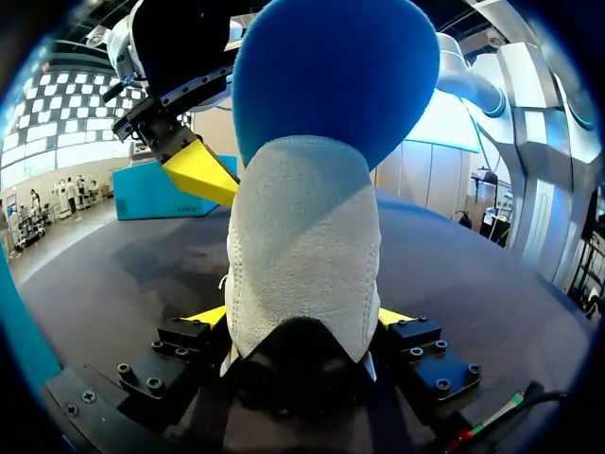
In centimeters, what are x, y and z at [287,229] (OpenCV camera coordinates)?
(-0.5, -0.1, 7.3)

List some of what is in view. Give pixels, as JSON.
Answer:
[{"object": "blue insole underside", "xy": [330, 76]}]

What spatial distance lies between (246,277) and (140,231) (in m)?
0.40

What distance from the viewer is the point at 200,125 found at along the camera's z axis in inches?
84.96

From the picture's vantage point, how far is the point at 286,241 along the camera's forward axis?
0.07m

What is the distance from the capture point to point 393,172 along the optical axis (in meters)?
2.09

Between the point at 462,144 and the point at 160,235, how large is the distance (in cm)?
223.1

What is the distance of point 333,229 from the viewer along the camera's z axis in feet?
0.24

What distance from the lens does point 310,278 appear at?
71mm

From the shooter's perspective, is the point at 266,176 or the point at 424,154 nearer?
the point at 266,176

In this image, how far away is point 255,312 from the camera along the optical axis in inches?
2.78

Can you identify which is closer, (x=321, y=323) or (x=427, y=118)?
(x=321, y=323)

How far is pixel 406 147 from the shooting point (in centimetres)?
203.3

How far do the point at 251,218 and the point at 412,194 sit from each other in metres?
2.64

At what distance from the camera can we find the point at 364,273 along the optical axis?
0.07 meters

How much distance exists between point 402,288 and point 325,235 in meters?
0.16

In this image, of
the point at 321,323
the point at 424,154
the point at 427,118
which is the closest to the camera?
the point at 321,323

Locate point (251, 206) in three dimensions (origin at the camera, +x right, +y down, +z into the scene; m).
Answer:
(-0.019, -0.010, 0.075)
